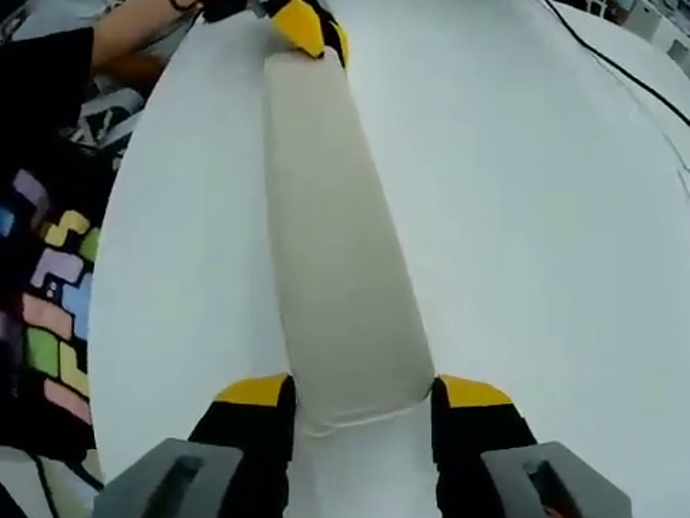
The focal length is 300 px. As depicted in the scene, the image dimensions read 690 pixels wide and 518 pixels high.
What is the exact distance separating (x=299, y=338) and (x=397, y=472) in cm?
8.4

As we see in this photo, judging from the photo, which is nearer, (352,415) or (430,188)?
(352,415)

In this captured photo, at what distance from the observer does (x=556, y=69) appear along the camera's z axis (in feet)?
0.711

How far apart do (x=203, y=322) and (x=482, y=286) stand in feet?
0.497

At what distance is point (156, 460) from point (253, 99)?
9.51 inches

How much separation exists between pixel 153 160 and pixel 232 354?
16.8 centimetres

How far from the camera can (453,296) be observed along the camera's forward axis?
0.146 metres

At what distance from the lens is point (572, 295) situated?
139 mm

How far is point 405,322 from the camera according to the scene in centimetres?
11.3

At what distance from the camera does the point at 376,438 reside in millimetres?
125

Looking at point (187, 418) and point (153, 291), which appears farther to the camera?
point (153, 291)

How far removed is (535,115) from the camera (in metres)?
0.189

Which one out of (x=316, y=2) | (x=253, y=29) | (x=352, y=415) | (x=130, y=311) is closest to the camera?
(x=352, y=415)

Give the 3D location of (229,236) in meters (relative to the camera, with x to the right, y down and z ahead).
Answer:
(-0.068, -0.012, 0.168)

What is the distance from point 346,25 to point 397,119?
0.554ft

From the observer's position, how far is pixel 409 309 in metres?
0.115

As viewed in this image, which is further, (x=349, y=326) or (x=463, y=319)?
(x=463, y=319)

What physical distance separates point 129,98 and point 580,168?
708 mm

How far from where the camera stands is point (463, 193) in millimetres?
167

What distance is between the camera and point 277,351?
14.4cm

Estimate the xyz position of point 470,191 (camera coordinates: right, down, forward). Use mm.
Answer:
(76, -41, 167)

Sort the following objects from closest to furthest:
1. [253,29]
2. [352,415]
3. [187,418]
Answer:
[352,415]
[187,418]
[253,29]

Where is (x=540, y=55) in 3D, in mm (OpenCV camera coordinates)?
(218, -228, 226)
